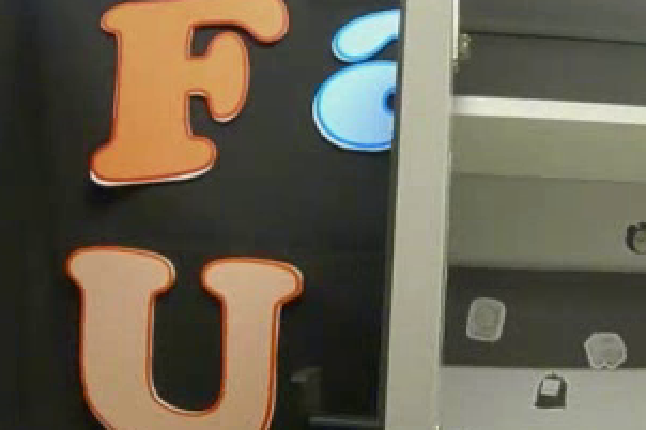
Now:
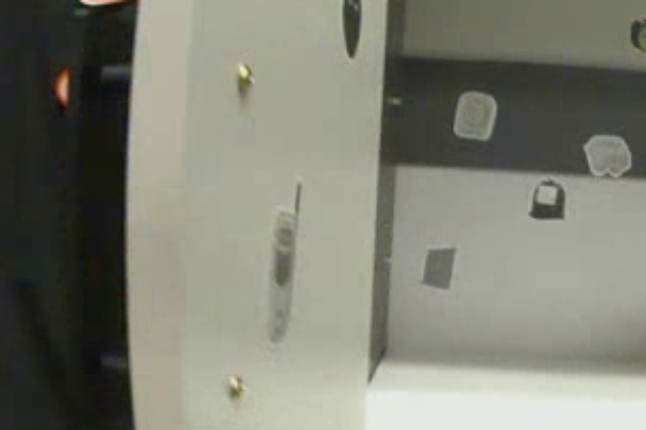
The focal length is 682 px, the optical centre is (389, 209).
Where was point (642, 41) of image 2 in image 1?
[637, 244]
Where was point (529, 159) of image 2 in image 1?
[535, 356]
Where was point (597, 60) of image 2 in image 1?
[597, 264]
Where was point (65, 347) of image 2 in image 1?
out of view
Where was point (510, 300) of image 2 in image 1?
out of view
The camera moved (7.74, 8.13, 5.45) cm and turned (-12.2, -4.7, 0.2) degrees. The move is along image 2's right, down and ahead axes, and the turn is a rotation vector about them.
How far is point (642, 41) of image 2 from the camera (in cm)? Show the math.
Match in image 1: (637, 244)
Lens distortion: too large to triangulate
Depth by eye ≈ 63.2 cm
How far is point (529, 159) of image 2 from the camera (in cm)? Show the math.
Match in image 1: (535, 356)
Lens distortion: too large to triangulate
Depth by eye ≈ 66.7 cm
